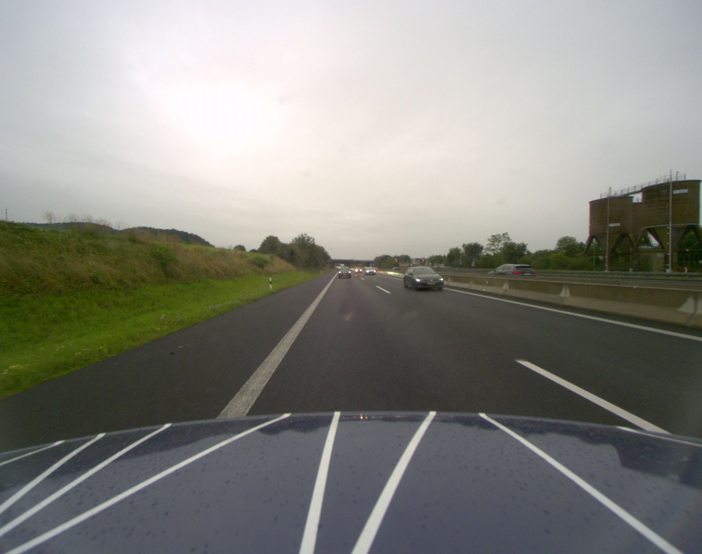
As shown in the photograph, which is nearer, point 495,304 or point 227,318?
point 227,318

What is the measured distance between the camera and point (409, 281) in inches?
752

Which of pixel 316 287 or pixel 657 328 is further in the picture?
pixel 316 287

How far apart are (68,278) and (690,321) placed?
17.1m

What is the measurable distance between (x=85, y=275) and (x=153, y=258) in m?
5.11

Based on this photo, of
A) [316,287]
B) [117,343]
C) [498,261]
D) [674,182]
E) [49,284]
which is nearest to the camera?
[117,343]

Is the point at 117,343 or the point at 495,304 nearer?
the point at 117,343

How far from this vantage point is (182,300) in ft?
42.7

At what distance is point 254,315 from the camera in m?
10.3

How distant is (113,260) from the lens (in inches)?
464

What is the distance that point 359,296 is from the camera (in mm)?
15439

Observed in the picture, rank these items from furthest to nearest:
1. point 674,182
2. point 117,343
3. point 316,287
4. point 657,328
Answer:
point 674,182
point 316,287
point 657,328
point 117,343

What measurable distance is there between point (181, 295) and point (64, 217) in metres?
5.92

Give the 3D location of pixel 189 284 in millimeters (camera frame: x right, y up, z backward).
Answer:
(-9017, -435, -15301)

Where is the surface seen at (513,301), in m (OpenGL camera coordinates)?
(6.79, -1.01, -12.30)

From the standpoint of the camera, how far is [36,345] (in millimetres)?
6337

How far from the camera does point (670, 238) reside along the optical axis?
47.5 m

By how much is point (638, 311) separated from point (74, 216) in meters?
21.0

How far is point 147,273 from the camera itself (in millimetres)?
12897

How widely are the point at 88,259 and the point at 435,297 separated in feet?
50.5

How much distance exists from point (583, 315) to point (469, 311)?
10.3 ft

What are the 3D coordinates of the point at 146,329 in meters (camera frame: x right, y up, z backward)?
(-5.92, -1.51, -7.88)

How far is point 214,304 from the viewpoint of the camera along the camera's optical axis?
12.5 m
